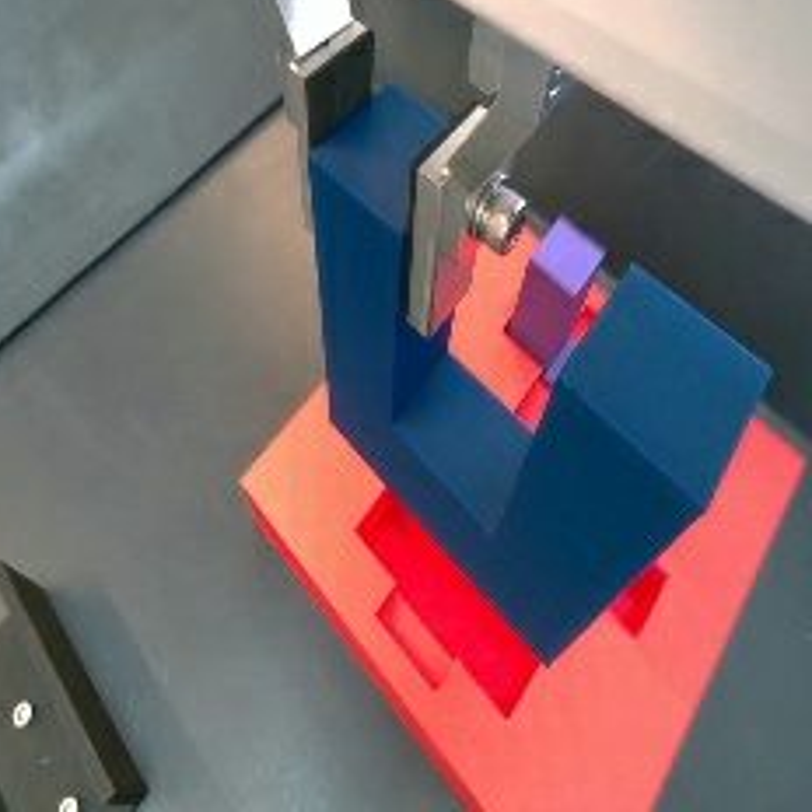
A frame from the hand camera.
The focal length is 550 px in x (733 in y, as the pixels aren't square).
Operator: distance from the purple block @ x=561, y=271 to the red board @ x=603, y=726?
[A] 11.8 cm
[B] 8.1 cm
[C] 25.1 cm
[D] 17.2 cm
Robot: D
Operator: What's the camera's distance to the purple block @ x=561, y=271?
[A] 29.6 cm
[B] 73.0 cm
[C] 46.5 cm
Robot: A
